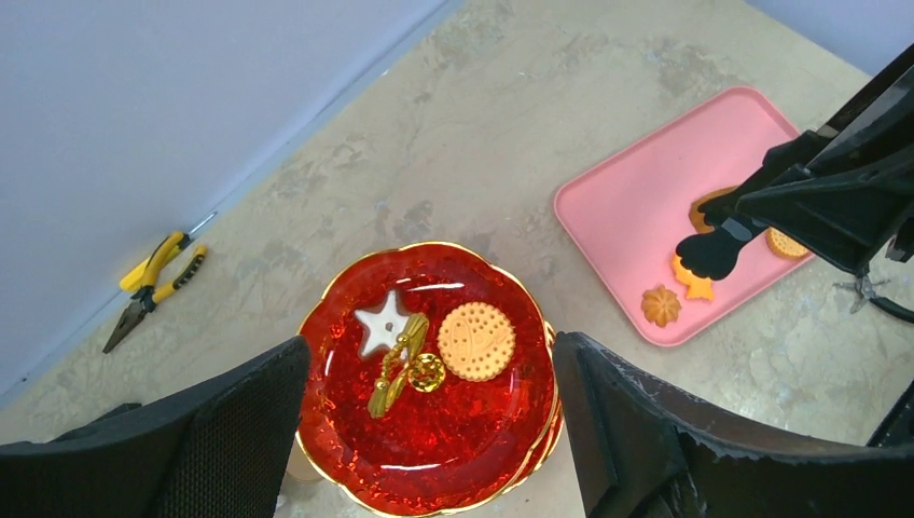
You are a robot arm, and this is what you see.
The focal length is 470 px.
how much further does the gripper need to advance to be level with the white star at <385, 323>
9 centimeters
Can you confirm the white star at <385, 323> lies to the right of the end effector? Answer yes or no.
no
